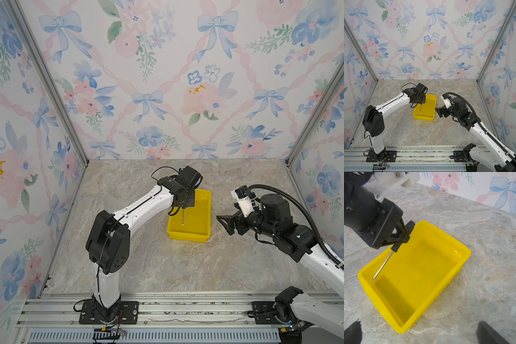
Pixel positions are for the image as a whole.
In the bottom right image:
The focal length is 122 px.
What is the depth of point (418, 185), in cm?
62.0
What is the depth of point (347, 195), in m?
0.140
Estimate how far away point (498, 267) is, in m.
0.352
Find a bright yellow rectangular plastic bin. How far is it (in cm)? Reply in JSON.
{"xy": [425, 306], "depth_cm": 25.0}
